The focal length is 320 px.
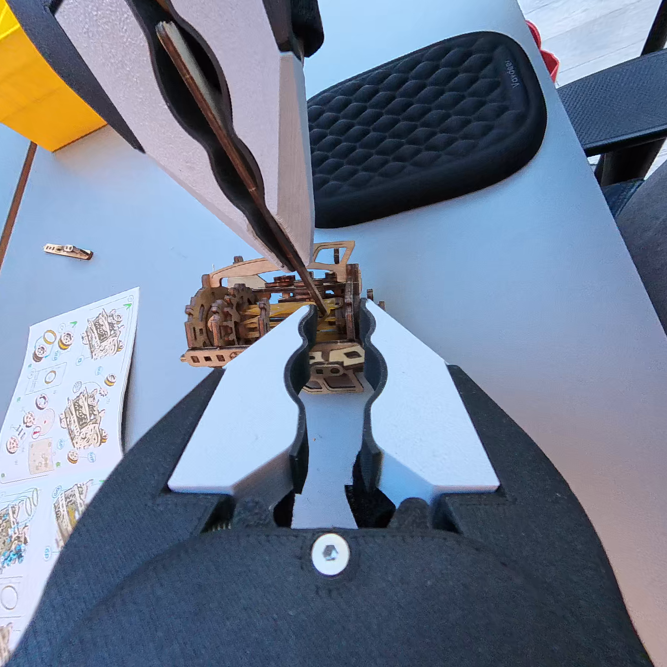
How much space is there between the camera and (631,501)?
0.139 meters

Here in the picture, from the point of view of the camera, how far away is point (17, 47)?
31.3 cm

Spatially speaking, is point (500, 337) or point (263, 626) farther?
point (500, 337)

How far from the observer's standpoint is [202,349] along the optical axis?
5.87 inches

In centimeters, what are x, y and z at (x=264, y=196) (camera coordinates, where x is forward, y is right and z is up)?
(11.1, -2.4, 4.8)

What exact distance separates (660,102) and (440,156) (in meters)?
0.286

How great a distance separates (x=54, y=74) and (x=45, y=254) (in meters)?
0.187

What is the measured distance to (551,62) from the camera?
815 millimetres

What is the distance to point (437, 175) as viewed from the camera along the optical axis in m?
0.200

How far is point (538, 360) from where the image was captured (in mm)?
167

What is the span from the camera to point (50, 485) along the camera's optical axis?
0.257 m

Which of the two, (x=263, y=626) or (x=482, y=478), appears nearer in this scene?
(x=263, y=626)

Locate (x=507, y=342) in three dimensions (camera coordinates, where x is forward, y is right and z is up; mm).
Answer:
(175, 99, -4)

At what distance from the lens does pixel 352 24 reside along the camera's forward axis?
0.299 meters

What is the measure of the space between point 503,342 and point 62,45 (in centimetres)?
21.8

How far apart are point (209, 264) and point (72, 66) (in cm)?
17.3

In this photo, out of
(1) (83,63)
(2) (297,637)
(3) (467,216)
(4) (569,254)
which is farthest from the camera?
(3) (467,216)

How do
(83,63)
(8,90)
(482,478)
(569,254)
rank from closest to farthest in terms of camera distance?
1. (482,478)
2. (83,63)
3. (569,254)
4. (8,90)

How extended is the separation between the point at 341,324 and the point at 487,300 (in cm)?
9.9

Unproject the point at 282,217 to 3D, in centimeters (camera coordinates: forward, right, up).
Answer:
(11.2, -1.8, 4.1)

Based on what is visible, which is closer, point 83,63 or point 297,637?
point 297,637

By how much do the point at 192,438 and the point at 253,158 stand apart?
0.088 metres

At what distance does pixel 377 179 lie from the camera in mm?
214
